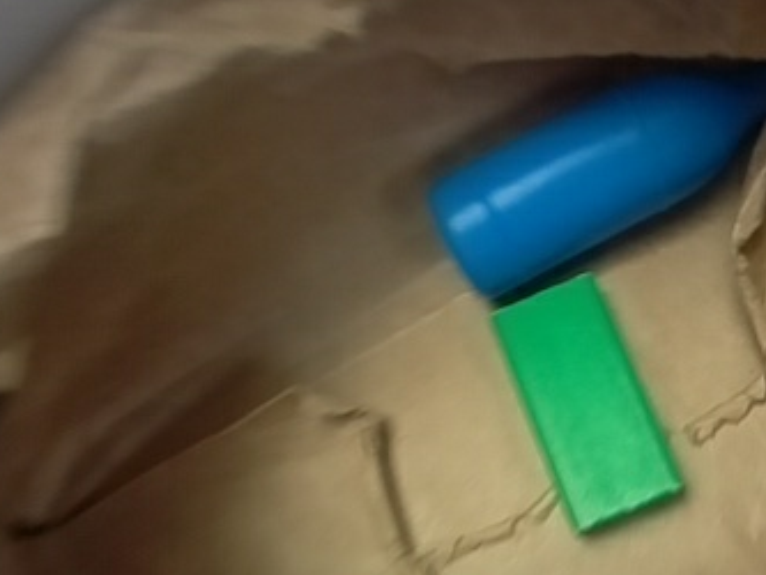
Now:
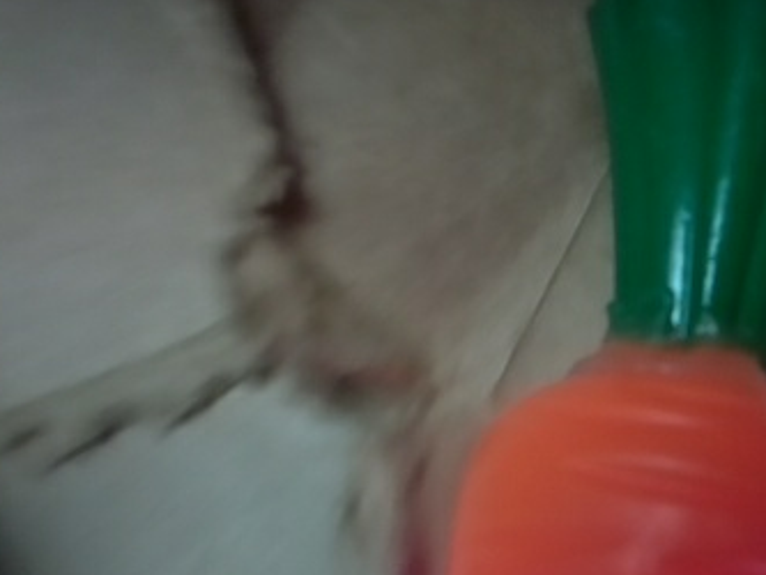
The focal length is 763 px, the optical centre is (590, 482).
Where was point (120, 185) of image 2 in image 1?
[706, 343]
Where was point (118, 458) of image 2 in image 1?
[715, 434]
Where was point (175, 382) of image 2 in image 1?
[732, 407]
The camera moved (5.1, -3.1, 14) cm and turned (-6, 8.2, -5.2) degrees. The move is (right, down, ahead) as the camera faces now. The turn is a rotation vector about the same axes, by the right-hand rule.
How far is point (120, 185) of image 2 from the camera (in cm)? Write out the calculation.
Same point in image 1: (706, 343)
Lens distortion: too large to triangulate
Depth by eye ≈ 6.9 cm
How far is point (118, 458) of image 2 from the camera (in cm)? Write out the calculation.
Same point in image 1: (715, 434)
Lens distortion: too large to triangulate
Depth by eye ≈ 7.0 cm
